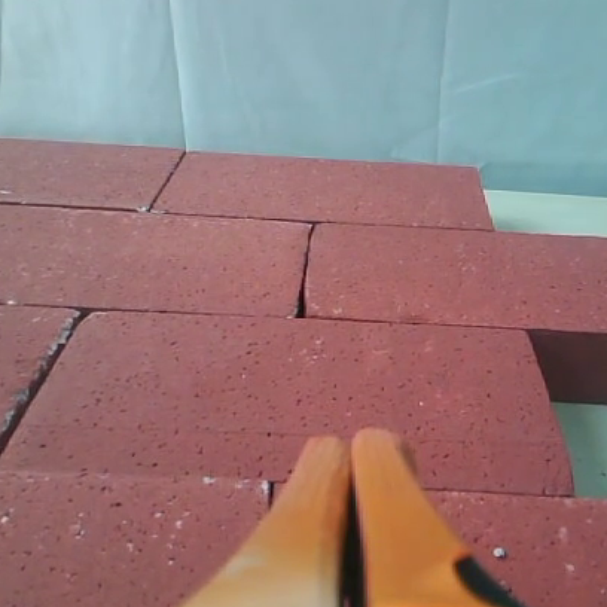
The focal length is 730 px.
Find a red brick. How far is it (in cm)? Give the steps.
Location: (219, 396)
Edges: (42, 388), (551, 412)
Apparent size = √((551 - 42)² + (412 - 388)²) = 510 px
Physical size ≈ 23.6 cm
Distance from the camera = focal length × physical size / apparent size = 730 × 23.6 / 510 = 33.8 cm
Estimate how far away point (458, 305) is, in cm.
42.0
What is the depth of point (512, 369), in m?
0.371
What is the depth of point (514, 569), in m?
0.262
